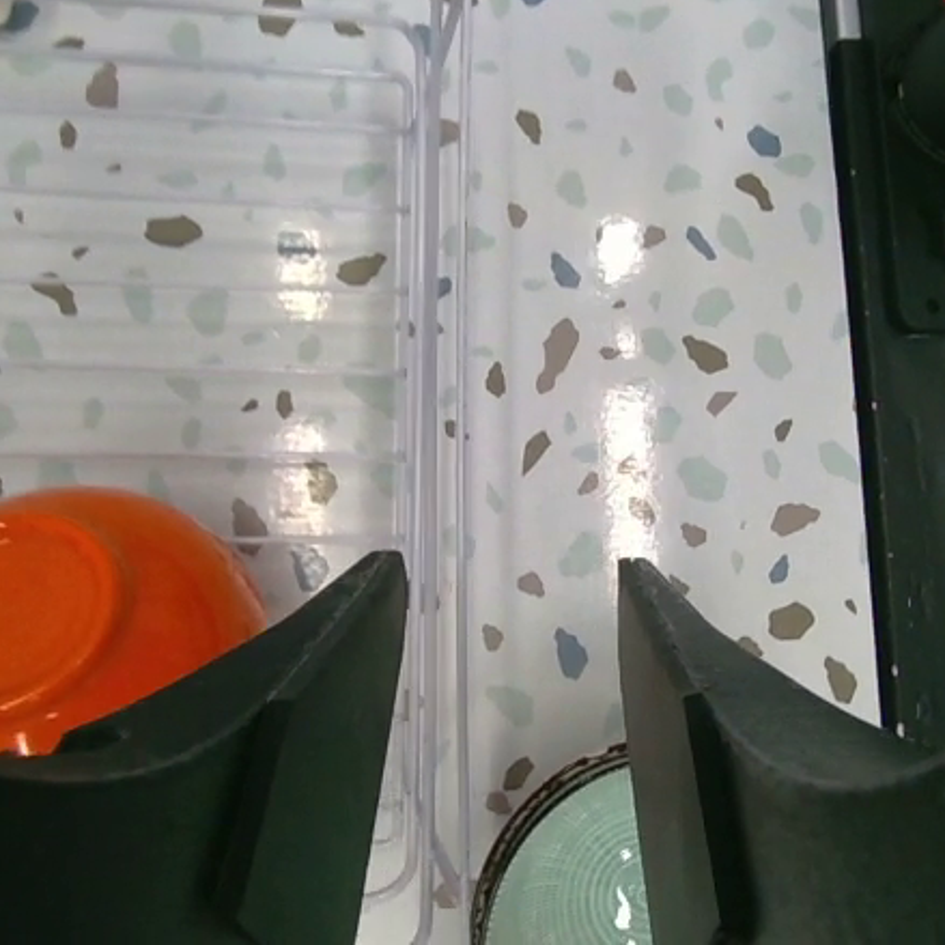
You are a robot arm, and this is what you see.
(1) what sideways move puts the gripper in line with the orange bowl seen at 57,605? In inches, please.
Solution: 4.6in left, more or less.
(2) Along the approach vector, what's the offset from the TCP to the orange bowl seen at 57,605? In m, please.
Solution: Approx. 0.027m.
